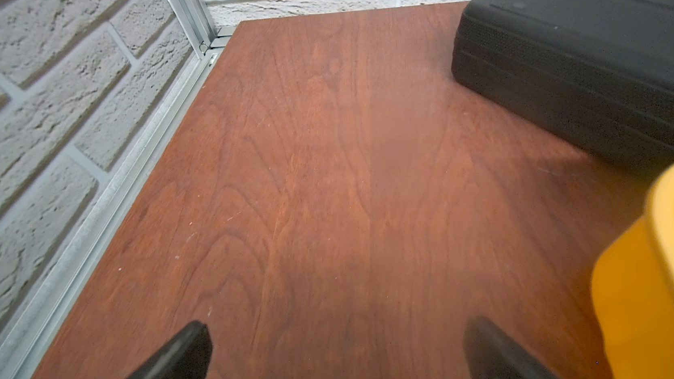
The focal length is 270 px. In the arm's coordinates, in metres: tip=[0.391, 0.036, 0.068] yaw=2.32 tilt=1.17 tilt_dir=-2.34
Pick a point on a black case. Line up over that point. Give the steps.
Black case: pixel (595, 43)
Spot straight below the gripper: (355, 355)
Gap right in the picture ≈ 0.157 m
Gap up in the picture ≈ 0.141 m
Picture right, in the arm's axes = (cos(yaw), sin(yaw)) = (cos(2.32), sin(2.32)) = (-0.681, 0.732)
Picture up, in the arm's axes = (-sin(yaw), cos(yaw)) = (-0.732, -0.681)
Move = gap right × picture right + gap up × picture up = 0.157 × (-0.681, 0.732) + 0.141 × (-0.732, -0.681) = (-0.210, 0.019) m
Target = tip + move = (0.391, 0.036) + (-0.210, 0.019) = (0.181, 0.055) m
Distance to move = √((-0.210)² + 0.019²) = 0.211 m
Lined up already (within 0.02 m)? 0.211 ≥ 0.02, so no
